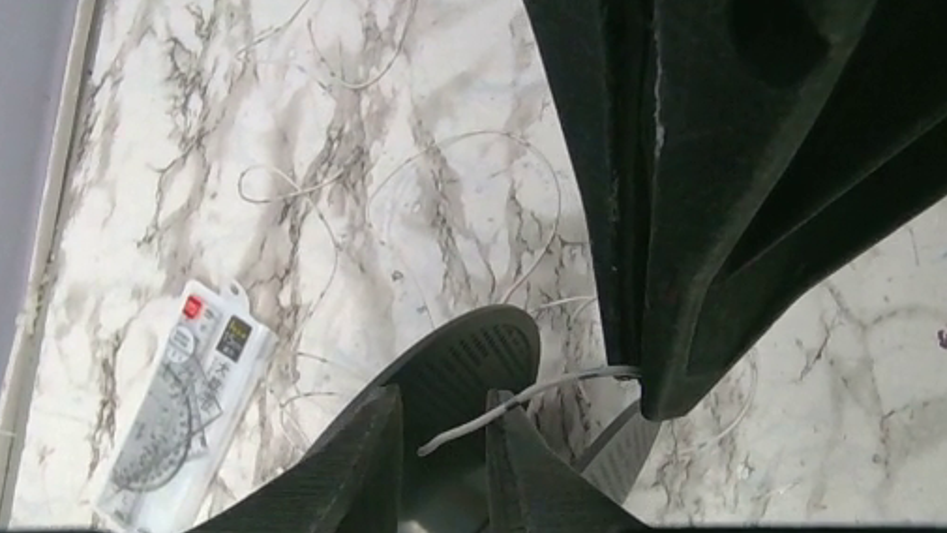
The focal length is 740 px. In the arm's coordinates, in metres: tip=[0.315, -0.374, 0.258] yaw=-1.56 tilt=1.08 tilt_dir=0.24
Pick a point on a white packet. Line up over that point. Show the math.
White packet: pixel (214, 355)
Spot straight below the gripper: (649, 422)
Offset right in the image ≈ -0.272 m
Offset up in the image ≈ 0.043 m
Image right, in the arm's axes = (cos(yaw), sin(yaw)) = (cos(-1.56), sin(-1.56)) = (0.011, -1.000)
Image up, in the arm's axes = (-sin(yaw), cos(yaw)) = (1.000, 0.011)
Move = offset right × image right + offset up × image up = -0.272 × (0.011, -1.000) + 0.043 × (1.000, 0.011) = (0.040, 0.272) m
Target = tip + move = (0.315, -0.374) + (0.040, 0.272) = (0.355, -0.102) m
Length of the move = √(0.040² + 0.272²) = 0.275 m
Lined up to begin with (within 0.02 m)? 0.275 ≥ 0.02, so no
